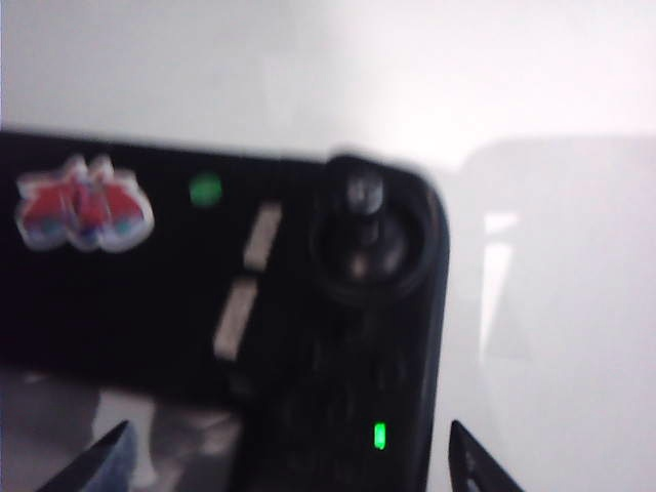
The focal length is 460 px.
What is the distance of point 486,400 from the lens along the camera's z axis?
0.13 meters

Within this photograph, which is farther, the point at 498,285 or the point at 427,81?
the point at 427,81

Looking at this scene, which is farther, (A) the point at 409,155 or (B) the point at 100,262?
(A) the point at 409,155

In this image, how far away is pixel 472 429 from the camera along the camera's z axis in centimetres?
12.7

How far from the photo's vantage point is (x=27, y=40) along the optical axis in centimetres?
24.1

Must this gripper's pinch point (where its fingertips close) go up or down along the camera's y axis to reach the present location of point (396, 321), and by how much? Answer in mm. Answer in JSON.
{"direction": "up", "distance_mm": 20}

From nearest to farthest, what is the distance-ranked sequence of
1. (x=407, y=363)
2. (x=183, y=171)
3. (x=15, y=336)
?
1. (x=407, y=363)
2. (x=15, y=336)
3. (x=183, y=171)

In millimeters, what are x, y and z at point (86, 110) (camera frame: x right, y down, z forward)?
(-110, -60, 209)

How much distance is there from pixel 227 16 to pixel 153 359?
0.18 m

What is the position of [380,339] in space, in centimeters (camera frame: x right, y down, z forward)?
(1.0, 2.0, 9.8)

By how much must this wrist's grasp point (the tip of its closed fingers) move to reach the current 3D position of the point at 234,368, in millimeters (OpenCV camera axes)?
(-15, -8, 14)

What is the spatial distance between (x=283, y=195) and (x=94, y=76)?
0.474 feet

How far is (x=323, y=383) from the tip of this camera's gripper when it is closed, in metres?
0.01

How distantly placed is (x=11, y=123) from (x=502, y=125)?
0.21 metres

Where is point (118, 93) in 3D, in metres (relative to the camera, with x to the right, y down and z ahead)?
(-0.098, -0.068, 0.212)

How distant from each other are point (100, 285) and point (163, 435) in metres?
0.05

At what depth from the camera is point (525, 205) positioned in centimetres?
16.0

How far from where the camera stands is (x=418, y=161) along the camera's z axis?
0.17 m

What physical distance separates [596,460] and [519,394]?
0.02 meters

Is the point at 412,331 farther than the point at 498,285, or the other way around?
the point at 498,285

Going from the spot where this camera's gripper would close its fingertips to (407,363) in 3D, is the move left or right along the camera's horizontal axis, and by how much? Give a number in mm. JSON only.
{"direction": "right", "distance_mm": 24}

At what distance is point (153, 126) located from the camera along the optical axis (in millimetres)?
199

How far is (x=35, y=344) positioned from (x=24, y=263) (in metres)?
0.03

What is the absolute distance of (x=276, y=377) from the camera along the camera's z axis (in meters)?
0.10

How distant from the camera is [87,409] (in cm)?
14.1

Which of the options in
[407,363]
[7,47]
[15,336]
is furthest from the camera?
[7,47]

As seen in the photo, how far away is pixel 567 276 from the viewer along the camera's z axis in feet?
0.48
